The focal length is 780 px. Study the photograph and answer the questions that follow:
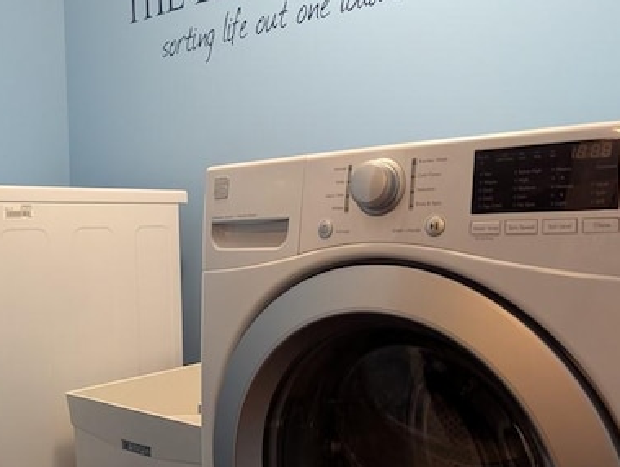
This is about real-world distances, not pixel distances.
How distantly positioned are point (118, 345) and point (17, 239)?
0.35m

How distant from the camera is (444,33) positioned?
5.32ft

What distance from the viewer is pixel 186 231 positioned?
209 cm

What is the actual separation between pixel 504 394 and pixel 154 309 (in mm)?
1104

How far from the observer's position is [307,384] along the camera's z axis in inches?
41.0

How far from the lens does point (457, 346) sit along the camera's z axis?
88cm

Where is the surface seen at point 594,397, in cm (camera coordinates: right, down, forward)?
(27, 16, 77)

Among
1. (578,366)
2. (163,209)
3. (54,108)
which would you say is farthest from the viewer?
(54,108)

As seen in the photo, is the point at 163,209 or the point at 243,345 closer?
the point at 243,345

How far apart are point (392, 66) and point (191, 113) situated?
2.04ft

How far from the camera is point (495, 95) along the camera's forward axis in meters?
1.56

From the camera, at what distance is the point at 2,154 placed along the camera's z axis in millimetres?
2255

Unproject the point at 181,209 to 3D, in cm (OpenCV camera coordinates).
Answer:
(-35, -6, 209)

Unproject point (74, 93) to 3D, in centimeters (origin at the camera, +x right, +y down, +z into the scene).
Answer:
(-74, -44, 240)

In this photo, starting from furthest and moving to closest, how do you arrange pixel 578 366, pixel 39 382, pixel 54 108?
pixel 54 108 → pixel 39 382 → pixel 578 366

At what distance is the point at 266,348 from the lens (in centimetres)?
97

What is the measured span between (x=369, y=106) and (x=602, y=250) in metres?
1.02

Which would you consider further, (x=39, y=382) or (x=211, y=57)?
(x=211, y=57)

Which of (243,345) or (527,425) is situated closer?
(527,425)

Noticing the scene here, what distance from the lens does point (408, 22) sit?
5.47 ft

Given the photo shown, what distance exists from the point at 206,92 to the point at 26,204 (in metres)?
0.66

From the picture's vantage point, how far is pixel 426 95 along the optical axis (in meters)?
1.65

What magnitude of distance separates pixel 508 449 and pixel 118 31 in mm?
1763
